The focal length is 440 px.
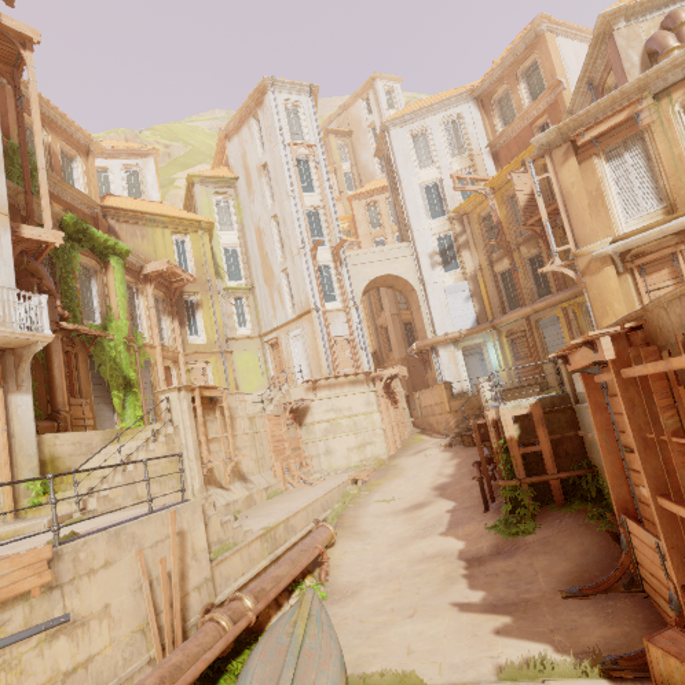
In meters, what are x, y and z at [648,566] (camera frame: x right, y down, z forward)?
(5.08, 3.73, 7.25)

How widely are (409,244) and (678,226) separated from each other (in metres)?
18.7

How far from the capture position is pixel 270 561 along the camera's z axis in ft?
35.7

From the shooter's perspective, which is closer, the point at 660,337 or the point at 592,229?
the point at 660,337

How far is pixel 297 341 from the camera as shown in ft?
93.9

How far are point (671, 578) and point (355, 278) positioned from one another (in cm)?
2552

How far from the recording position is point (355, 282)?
30.3 metres

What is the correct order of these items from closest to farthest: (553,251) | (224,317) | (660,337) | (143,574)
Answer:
(660,337) < (143,574) < (553,251) < (224,317)

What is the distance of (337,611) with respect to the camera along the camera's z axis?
31.9ft

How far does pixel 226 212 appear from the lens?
1308 inches

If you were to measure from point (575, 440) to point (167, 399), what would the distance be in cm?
1188

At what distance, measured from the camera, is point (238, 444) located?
17.2 meters

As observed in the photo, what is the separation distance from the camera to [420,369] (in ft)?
128

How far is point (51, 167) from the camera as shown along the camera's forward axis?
852 inches

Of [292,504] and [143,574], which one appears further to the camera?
[292,504]

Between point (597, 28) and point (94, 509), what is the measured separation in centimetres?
2310

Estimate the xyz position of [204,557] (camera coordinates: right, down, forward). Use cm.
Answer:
(-278, 432, 848)

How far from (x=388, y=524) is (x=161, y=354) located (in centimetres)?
1444

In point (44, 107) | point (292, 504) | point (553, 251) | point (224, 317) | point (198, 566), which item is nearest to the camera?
point (198, 566)

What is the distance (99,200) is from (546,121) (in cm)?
2617

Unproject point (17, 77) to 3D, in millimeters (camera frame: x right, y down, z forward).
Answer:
(-12017, -9710, 16499)

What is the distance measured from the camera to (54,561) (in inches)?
219

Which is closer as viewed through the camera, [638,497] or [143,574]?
[143,574]
